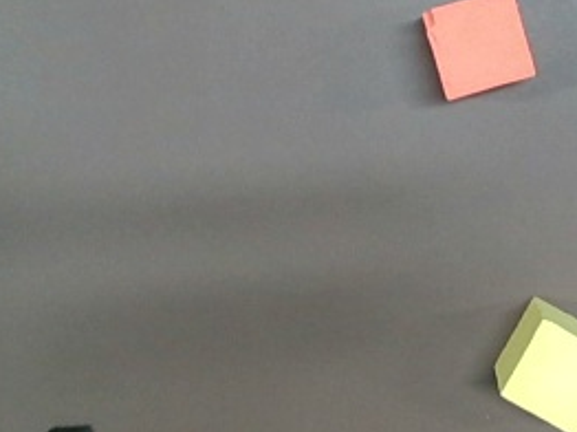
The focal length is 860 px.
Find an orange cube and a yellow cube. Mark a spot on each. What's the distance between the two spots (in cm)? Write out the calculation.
Orange cube: at (476, 36), depth ≈ 53.8 cm
Yellow cube: at (560, 371), depth ≈ 55.3 cm
Offset in the image plane ≈ 22.3 cm
Depth offset = 55.3 − 53.8 = 1.5 cm
Straight-line distance = √(offset in the image plane² + depth offset²) = √(22.3² + 1.5²) = 22.4 cm
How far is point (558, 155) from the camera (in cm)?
60.3
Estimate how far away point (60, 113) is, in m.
0.610
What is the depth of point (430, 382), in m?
0.615
